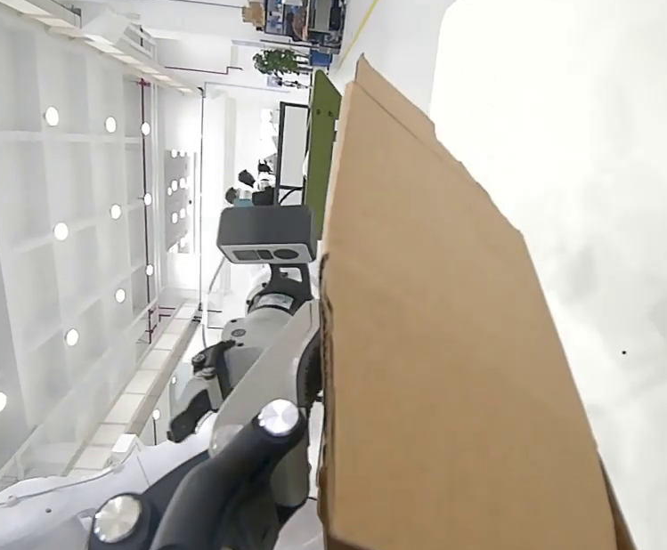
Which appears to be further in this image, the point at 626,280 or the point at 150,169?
the point at 150,169

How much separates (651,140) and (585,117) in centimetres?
7.1

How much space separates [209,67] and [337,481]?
635.2cm

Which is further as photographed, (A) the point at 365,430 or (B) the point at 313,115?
(B) the point at 313,115

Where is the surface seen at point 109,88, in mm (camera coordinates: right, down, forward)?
(-2837, -2383, 5471)

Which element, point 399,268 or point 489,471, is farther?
point 399,268

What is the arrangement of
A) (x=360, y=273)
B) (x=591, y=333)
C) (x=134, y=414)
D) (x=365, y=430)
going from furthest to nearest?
(x=134, y=414)
(x=591, y=333)
(x=360, y=273)
(x=365, y=430)

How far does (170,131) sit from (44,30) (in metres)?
1.887

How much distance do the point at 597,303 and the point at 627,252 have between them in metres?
0.043

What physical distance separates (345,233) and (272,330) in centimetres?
24.5

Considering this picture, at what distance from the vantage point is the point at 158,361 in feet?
20.057

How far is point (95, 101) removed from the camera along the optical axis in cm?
523.7

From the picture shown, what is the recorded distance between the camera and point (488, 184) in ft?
1.480

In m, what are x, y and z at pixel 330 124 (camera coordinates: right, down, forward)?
(-0.003, -0.314, 0.884)

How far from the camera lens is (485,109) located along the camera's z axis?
46.4 cm

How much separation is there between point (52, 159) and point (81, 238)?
38.09 inches

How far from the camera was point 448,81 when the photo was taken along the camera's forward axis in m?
0.575

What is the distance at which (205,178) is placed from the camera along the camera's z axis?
19.842 feet

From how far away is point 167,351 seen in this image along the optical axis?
6205mm

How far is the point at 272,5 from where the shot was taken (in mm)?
3869

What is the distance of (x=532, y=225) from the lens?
36.7cm

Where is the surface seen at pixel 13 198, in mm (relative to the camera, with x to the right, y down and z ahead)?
(-3146, -772, 4215)

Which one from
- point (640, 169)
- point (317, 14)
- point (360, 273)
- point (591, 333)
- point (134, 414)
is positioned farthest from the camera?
point (134, 414)
